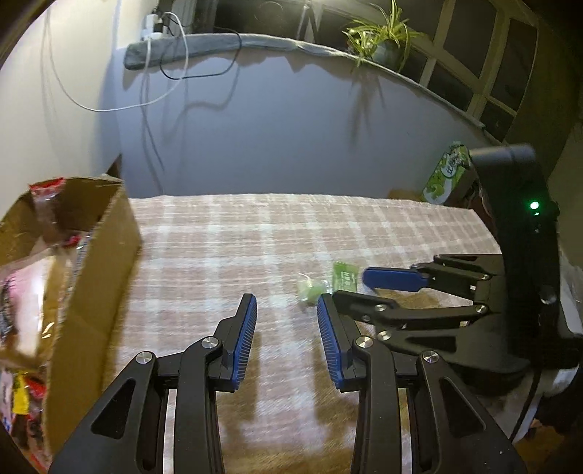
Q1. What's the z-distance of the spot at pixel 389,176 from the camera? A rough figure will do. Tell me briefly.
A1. 77 cm or so.

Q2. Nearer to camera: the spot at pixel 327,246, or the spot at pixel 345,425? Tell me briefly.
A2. The spot at pixel 345,425 is nearer the lens.

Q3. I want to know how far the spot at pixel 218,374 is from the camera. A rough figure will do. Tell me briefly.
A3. Around 7 cm.

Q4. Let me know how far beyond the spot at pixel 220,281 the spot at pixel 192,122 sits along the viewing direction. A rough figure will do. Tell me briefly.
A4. Roughly 34 cm.

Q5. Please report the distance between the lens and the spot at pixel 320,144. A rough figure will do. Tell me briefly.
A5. I'd estimate 63 cm.

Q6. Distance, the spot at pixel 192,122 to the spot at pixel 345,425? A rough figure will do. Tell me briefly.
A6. My estimate is 67 cm.

